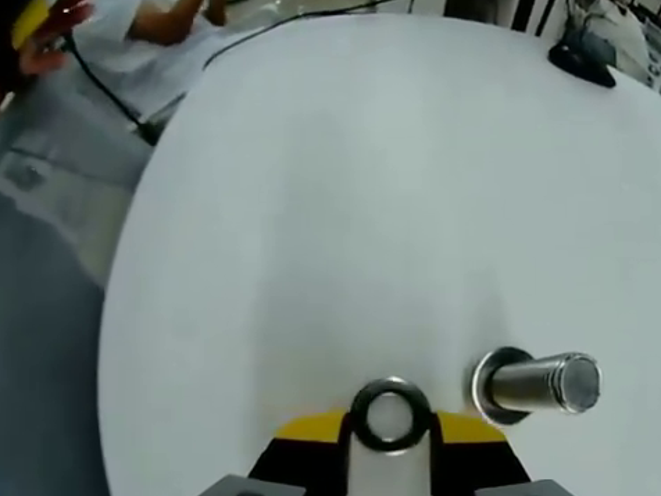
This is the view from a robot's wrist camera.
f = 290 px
What's the length of the vector from the metal washer at pixel 388,416 to the spot at pixel 539,384? Answer in a sentence.

A straight line from the metal washer at pixel 388,416 to the spot at pixel 539,384 would be 7.1cm long.

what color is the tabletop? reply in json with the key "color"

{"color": "white"}

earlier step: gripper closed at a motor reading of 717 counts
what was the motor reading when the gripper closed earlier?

it was 717 counts when the gripper closed.

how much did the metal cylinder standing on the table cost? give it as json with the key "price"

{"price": "can't tell from the photo"}

How much farther from the viewer is the metal washer at pixel 388,416 than the spot at pixel 539,384? Answer in a sentence.

Measured from the camera, the metal washer at pixel 388,416 sits behind the spot at pixel 539,384 by 5.0cm.

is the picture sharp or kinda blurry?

it's kinda blurry, with soft edges and not much fine detail.

